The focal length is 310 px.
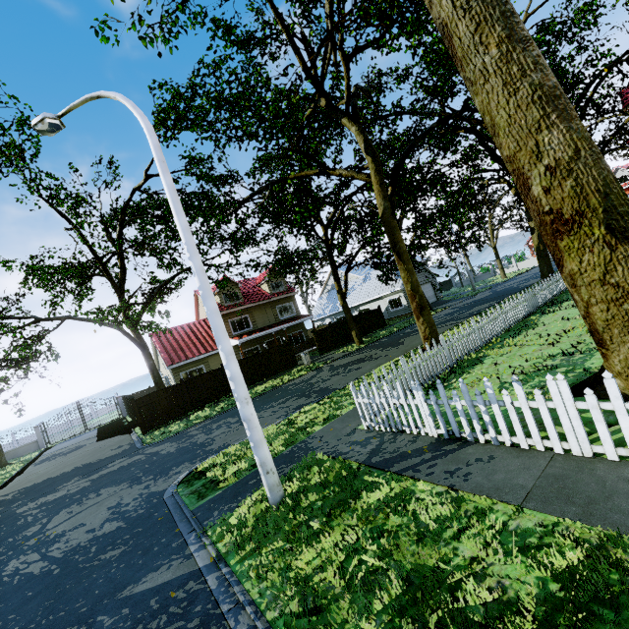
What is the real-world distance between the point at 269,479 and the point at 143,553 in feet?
8.96

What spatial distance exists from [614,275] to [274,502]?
6363 mm

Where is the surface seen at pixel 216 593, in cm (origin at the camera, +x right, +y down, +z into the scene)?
(-130, 371, 418)

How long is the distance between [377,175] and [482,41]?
31.0 feet

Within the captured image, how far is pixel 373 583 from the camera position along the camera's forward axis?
11.0ft

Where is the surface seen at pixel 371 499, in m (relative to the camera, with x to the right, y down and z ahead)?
(0.88, 2.83, 4.81)

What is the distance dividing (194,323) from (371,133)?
2205cm

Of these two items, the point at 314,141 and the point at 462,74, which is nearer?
the point at 462,74

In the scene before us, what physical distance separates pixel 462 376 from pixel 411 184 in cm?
1175

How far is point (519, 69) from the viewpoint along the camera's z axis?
462 centimetres

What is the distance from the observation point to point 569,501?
3.49m

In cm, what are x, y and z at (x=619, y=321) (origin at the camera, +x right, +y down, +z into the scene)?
(437, 11, 450)

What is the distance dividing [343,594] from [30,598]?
613 centimetres

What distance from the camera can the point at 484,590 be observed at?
112 inches

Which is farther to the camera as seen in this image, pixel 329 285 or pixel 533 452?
pixel 329 285

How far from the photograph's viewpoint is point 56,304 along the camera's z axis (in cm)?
2316

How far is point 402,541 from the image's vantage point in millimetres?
3855

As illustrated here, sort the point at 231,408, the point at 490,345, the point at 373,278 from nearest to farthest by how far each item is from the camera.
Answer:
the point at 490,345 < the point at 231,408 < the point at 373,278

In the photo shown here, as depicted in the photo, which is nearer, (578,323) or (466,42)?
(466,42)

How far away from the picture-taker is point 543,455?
439cm

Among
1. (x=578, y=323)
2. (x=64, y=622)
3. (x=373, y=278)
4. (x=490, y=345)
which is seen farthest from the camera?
(x=373, y=278)

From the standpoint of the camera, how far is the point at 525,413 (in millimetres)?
4539

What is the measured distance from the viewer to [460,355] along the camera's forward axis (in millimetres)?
10289
